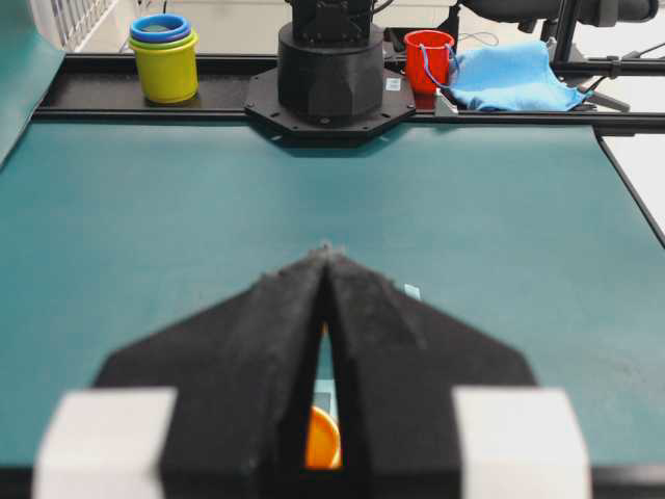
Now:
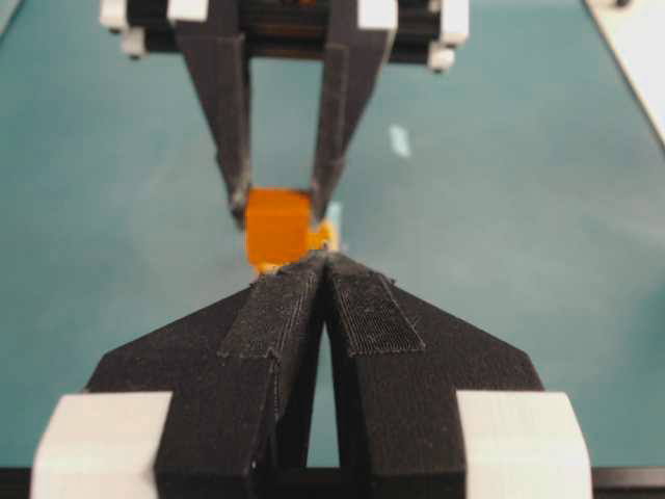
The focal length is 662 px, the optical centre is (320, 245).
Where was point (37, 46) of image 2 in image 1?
[28, 190]
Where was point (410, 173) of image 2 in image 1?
hidden
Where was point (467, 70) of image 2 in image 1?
[482, 217]
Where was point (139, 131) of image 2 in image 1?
[127, 289]
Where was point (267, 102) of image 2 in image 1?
[268, 255]
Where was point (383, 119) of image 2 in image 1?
[395, 274]
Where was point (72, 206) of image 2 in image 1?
[44, 382]
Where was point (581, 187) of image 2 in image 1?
[620, 359]
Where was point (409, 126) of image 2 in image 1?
[423, 283]
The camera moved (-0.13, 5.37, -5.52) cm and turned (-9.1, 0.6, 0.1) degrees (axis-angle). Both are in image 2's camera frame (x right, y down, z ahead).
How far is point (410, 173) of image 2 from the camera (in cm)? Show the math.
In image 1: hidden, so can't triangulate
Depth by eye ≈ 56.4 cm
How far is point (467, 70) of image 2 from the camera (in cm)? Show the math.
In image 1: (482, 217)
Lens distortion: small
With the camera's turn undone = (482, 217) rotated by (9.1, -0.6, -0.1) degrees = (478, 110)
Shift in y = 110 - 70 = 40 px
Pixels from centre = 110 - 245 = -135 px
Depth = (focal length * move down - pixels from centre * move ahead) / shift = (662 * 5.37 - (-135) * (-5.52)) / 40 = (3554.94 - 745.2) / 40 = 2809.74 / 40 = 70.2 cm
